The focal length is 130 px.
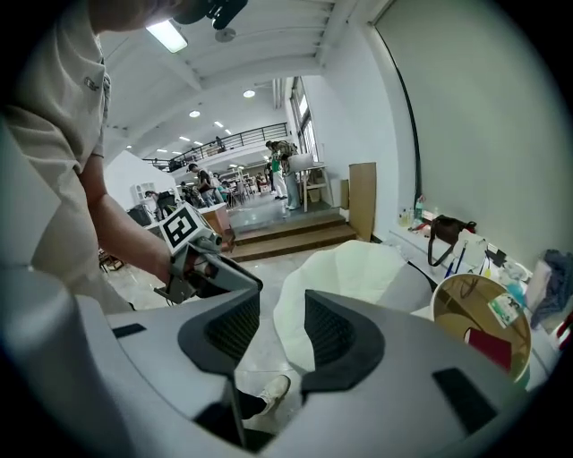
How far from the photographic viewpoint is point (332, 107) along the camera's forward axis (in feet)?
5.664

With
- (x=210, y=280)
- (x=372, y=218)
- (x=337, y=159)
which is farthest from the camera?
(x=337, y=159)

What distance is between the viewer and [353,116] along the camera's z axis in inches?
52.79

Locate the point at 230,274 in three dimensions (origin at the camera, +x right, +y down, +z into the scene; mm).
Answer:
(-81, 69, 180)

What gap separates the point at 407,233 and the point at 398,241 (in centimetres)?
15.6

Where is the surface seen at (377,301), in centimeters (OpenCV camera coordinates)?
(54.8, 46.1, 66.9)

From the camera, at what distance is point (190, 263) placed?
0.176m

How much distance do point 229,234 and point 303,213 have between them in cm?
129.7

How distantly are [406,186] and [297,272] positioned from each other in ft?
4.070

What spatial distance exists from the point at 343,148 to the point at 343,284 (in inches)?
78.48

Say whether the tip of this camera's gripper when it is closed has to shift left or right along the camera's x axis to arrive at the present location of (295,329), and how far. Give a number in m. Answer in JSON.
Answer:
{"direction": "right", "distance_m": 0.050}

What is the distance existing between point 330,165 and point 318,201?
818 millimetres

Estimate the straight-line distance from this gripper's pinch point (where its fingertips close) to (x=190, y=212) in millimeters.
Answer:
183

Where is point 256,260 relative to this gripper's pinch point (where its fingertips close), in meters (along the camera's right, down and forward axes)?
(-0.397, 0.406, 1.628)

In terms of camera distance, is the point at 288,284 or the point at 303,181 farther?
the point at 303,181

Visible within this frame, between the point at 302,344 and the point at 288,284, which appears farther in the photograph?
the point at 288,284

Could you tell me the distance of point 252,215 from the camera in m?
2.902

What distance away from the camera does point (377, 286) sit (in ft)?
2.274

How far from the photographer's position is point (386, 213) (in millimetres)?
1259

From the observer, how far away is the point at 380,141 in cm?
105.5

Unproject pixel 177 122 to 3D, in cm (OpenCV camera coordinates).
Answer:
(-523.2, -499.1, 442.4)

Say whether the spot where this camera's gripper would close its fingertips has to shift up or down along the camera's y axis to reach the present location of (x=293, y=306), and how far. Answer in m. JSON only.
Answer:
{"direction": "down", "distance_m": 0.418}

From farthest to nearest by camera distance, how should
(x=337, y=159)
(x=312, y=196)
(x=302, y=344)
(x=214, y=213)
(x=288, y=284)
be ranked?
1. (x=312, y=196)
2. (x=337, y=159)
3. (x=214, y=213)
4. (x=288, y=284)
5. (x=302, y=344)

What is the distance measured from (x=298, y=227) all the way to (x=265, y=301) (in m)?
1.179

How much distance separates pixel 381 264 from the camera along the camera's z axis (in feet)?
2.350

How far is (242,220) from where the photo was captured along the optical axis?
8.913ft

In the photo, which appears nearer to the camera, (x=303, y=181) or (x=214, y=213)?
(x=214, y=213)
